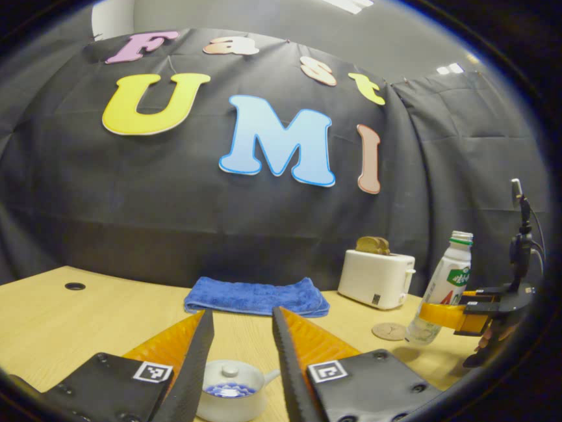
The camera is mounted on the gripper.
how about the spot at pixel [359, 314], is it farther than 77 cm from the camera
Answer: No
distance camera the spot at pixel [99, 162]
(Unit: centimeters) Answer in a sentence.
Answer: From where the picture was taken, the spot at pixel [99, 162] is about 43.5 cm away.
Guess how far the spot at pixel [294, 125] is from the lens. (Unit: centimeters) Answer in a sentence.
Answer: In camera coordinates, the spot at pixel [294, 125] has a depth of 66.6 cm.
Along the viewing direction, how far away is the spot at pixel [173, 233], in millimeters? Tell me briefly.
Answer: The depth of the spot at pixel [173, 233] is 517 mm.
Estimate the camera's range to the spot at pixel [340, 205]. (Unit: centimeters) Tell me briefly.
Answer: The spot at pixel [340, 205] sits 70.9 cm from the camera.
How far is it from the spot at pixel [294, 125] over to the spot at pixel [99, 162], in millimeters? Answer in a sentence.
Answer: The real-world distance between the spot at pixel [294, 125] and the spot at pixel [99, 162] is approximately 659 mm.
